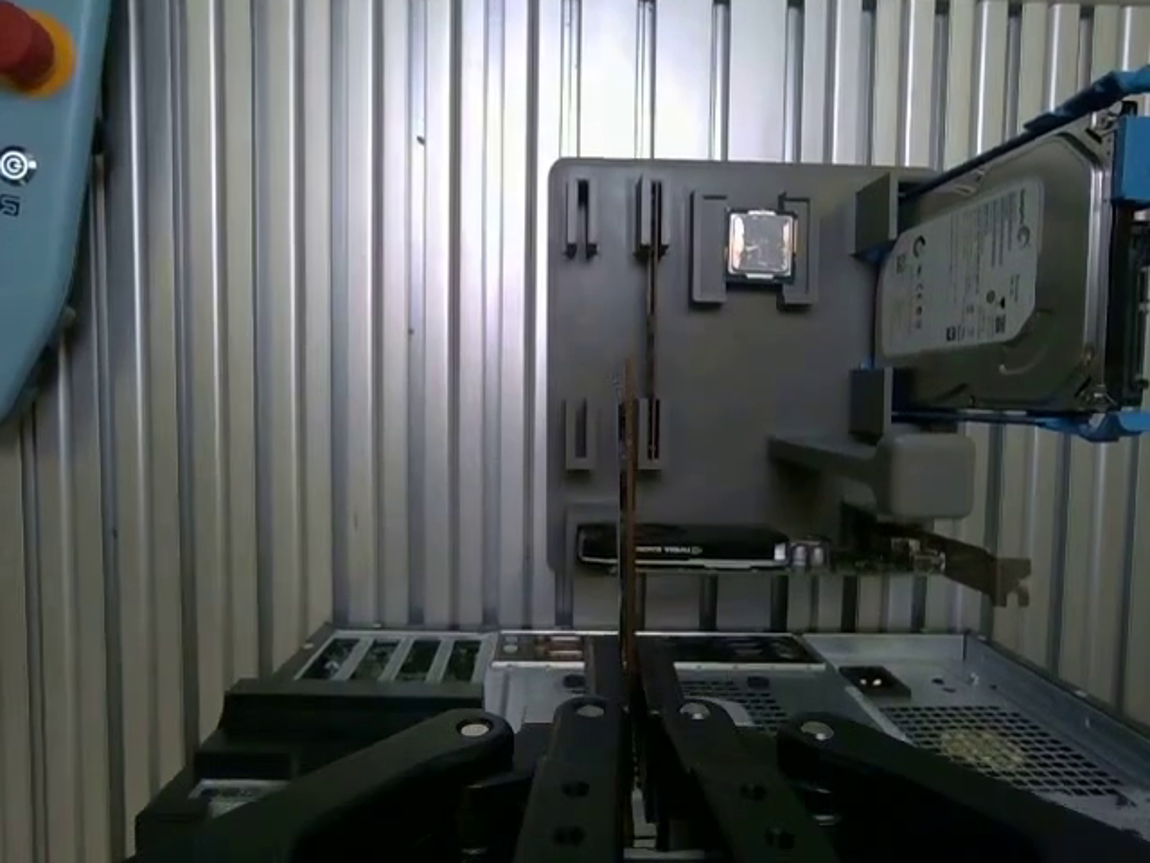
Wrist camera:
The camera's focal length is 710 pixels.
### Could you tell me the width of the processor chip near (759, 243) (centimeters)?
Roughly 3.3 cm

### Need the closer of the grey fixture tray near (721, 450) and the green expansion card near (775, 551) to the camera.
The green expansion card

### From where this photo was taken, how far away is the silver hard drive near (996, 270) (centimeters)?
Roughly 27.2 cm

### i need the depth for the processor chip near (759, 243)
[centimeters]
Roughly 35.3 cm

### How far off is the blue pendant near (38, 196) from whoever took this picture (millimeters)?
Roughly 319 mm

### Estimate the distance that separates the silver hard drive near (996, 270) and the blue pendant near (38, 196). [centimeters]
Roughly 41.2 cm

